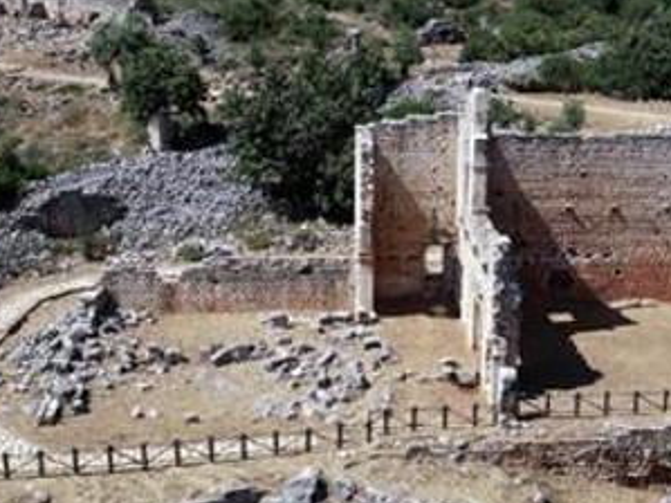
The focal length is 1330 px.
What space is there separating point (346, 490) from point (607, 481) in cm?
538

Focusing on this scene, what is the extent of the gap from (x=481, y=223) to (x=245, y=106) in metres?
14.3

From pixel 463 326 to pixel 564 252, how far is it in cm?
381

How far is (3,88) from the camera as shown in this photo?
5595cm

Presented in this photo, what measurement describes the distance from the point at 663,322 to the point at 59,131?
2752 cm

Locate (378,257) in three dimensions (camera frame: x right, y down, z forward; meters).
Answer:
(1.10, 0.14, 34.06)

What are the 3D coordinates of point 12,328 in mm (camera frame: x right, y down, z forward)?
(-7893, 1901, 33812)

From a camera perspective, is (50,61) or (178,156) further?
(50,61)

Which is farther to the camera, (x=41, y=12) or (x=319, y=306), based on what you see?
(x=41, y=12)

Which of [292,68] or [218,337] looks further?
[292,68]

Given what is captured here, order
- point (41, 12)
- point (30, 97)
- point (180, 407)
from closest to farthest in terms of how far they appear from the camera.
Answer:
point (180, 407) < point (30, 97) < point (41, 12)

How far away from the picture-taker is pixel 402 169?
110 ft

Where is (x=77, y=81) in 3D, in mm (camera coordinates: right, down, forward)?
(-10595, -7024, 56405)

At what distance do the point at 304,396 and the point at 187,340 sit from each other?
4643mm

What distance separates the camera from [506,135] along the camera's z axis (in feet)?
109

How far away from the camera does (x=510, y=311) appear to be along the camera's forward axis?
2810cm

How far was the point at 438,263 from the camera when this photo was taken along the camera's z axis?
114 ft

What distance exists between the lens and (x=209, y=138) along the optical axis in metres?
48.5

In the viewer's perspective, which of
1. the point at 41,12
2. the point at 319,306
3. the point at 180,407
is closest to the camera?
the point at 180,407

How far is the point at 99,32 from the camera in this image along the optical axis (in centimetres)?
5708

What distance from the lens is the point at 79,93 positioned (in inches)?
2162

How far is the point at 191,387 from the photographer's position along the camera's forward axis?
98.7 ft

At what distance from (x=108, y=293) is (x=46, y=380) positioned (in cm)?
443
